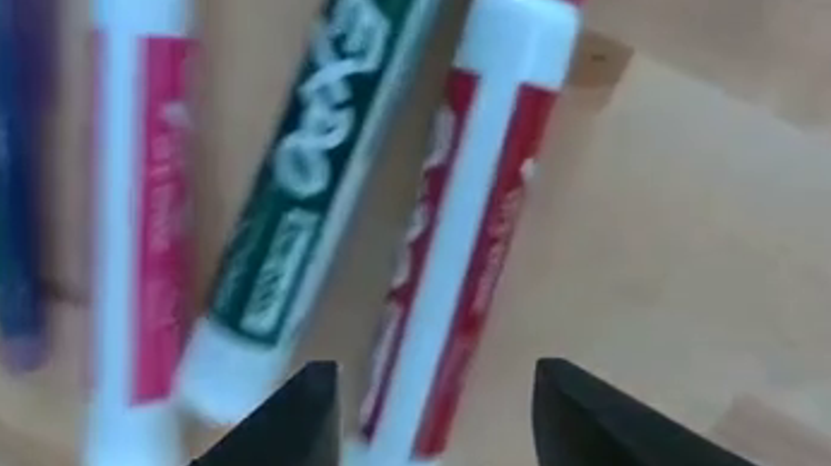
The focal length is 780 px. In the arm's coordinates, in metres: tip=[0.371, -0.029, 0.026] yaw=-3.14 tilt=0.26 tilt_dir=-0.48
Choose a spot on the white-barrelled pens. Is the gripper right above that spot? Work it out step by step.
White-barrelled pens: pixel (443, 299)
Spot straight below the gripper: (477, 336)
Offset right in the picture ~ -0.006 m
Offset up in the picture ~ 0.006 m
Picture right, in the arm's axes = (cos(yaw), sin(yaw)) = (cos(-3.14), sin(-3.14)) = (-1.000, -0.002)
Picture up, in the arm's axes = (-sin(yaw), cos(yaw)) = (0.002, -1.000)
Move = offset right * picture right + offset up * picture up = -0.006 * (-1.000, -0.002) + 0.006 * (0.002, -1.000) = (0.006, -0.006) m
New position = tip + move = (0.371, -0.029) + (0.006, -0.006) = (0.377, -0.035) m
Distance to move = sqrt(0.006**2 + (-0.006)**2) = 0.008 m
Lined up (within 0.02 m)? 0.008 < 0.02, so yes
